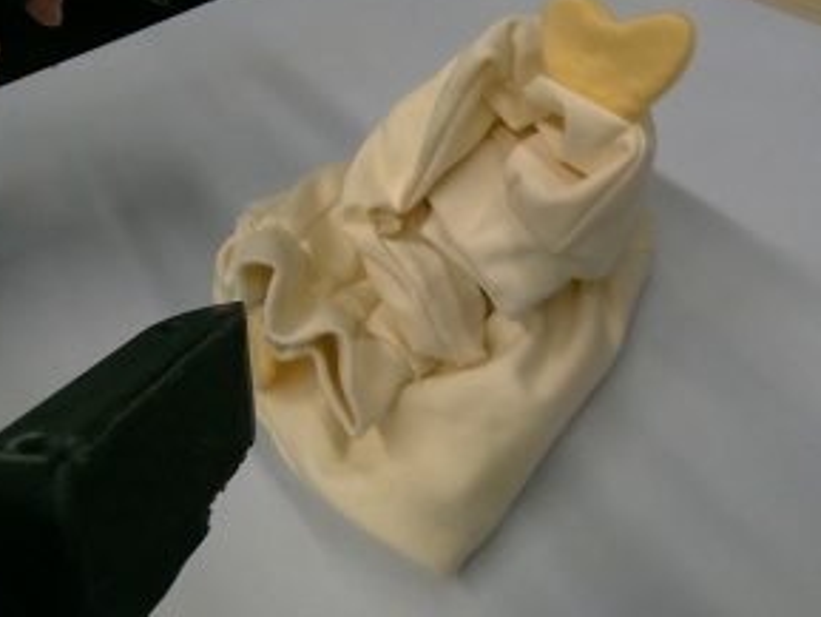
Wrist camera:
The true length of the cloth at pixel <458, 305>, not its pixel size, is 0.170 metres.
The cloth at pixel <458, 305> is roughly 0.116 metres across.
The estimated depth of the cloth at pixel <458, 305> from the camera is 0.207 metres.
